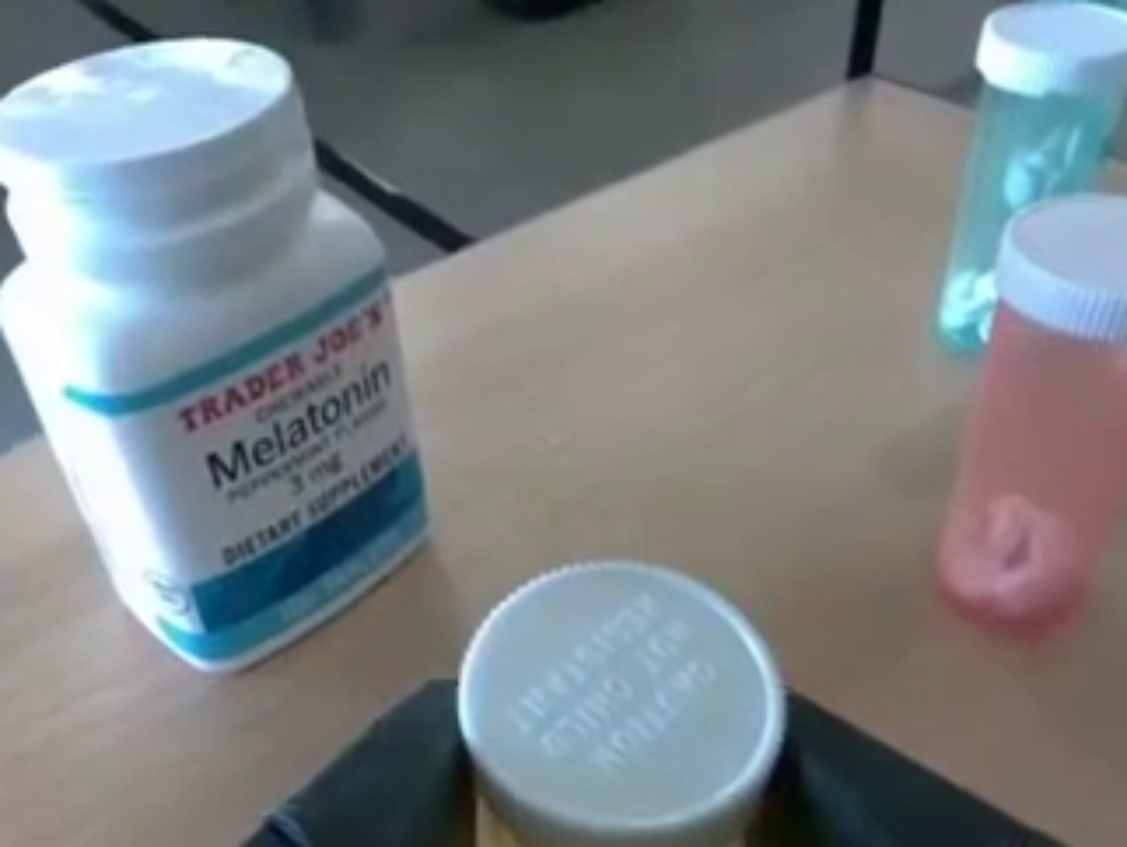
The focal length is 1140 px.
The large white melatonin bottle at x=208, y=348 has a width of 2.0 inches.
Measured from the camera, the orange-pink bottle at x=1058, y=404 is 5.8 inches away.
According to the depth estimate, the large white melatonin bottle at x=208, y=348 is 5.6 inches from the camera.
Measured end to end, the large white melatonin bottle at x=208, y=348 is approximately 3.4 inches.
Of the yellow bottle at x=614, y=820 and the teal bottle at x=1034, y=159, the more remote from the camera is the teal bottle.
